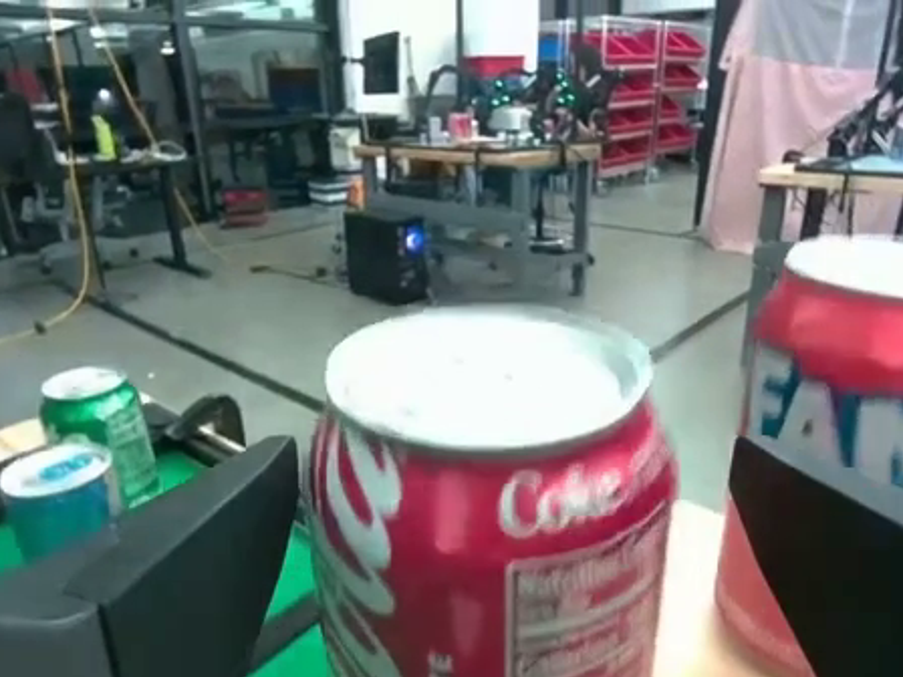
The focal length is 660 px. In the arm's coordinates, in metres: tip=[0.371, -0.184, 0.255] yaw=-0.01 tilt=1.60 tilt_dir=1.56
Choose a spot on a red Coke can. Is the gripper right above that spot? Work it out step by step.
Red Coke can: pixel (492, 526)
Going straight down, the gripper lands at: (530, 469)
Offset right in the image ≈ -0.007 m
Offset up in the image ≈ -0.020 m
Image right, in the arm's axes = (cos(yaw), sin(yaw)) = (cos(-0.01), sin(-0.01)) = (1.000, -0.010)
Image up, in the arm's axes = (-sin(yaw), cos(yaw)) = (0.010, 1.000)
Move = offset right * image right + offset up * image up = -0.007 * (1.000, -0.010) + (-0.020) * (0.010, 1.000) = (-0.007, -0.020) m
Target = tip + move = (0.371, -0.184) + (-0.007, -0.020) = (0.364, -0.204) m
Distance to move = sqrt((-0.007)^2 + (-0.020)^2) = 0.021 m
Lined up (within 0.02 m)? 0.021 >= 0.02, so no
